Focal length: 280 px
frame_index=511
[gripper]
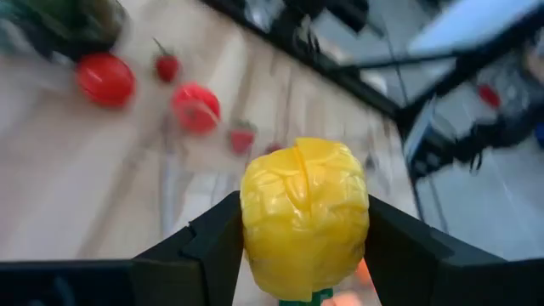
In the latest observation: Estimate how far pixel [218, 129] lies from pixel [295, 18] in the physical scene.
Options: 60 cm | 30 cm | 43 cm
30 cm
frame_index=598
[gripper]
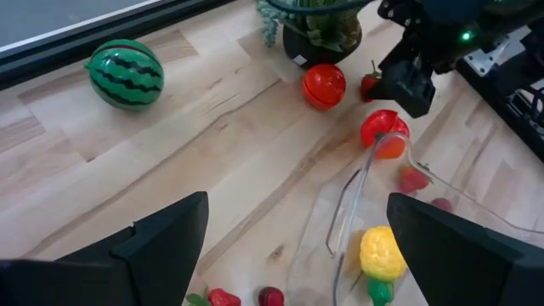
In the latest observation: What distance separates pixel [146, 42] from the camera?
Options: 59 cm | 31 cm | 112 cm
31 cm
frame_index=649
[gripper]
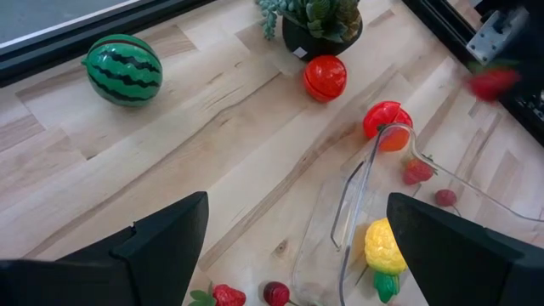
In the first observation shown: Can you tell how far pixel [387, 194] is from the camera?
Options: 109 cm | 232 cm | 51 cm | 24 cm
51 cm
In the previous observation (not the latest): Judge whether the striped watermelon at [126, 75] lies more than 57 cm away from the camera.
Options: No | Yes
No
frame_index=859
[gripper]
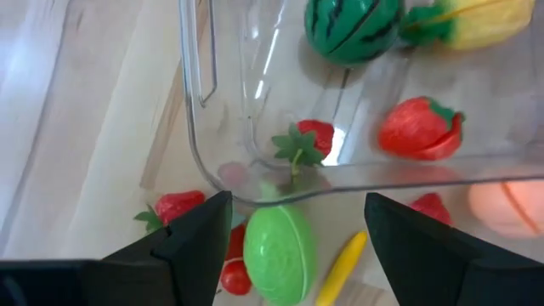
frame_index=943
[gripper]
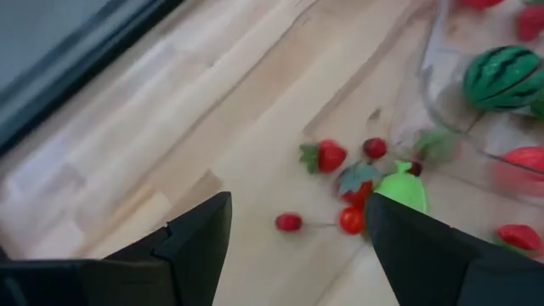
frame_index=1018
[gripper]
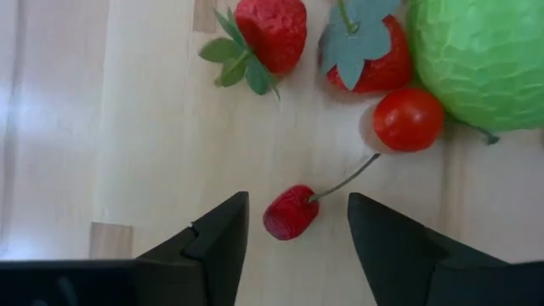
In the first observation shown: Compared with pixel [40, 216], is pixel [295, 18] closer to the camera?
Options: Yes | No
No
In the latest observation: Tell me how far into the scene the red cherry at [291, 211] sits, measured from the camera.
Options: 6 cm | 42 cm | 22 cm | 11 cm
11 cm
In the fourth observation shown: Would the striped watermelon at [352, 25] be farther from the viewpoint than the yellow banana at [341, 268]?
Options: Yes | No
No
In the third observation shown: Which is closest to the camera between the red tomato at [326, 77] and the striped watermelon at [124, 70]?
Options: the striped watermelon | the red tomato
the striped watermelon
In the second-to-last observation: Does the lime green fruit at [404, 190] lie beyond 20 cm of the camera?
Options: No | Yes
Yes
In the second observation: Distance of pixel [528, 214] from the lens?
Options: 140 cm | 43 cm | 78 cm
43 cm
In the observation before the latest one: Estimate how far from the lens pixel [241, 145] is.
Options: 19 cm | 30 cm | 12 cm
30 cm
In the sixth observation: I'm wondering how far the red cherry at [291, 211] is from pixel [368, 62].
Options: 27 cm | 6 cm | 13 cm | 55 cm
6 cm
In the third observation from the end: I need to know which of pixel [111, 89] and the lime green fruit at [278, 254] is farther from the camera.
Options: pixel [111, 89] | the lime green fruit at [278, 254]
pixel [111, 89]
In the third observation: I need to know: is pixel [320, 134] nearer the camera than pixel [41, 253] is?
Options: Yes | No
No
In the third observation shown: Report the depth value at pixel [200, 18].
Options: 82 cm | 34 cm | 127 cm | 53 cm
34 cm
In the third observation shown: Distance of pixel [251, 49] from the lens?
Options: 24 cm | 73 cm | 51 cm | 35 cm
35 cm
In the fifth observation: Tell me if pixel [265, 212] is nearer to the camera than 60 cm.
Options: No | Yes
Yes
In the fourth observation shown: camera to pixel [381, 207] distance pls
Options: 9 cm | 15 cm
9 cm
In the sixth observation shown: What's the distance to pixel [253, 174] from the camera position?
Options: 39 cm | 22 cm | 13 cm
13 cm
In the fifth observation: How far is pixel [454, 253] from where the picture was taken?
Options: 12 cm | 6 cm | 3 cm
6 cm
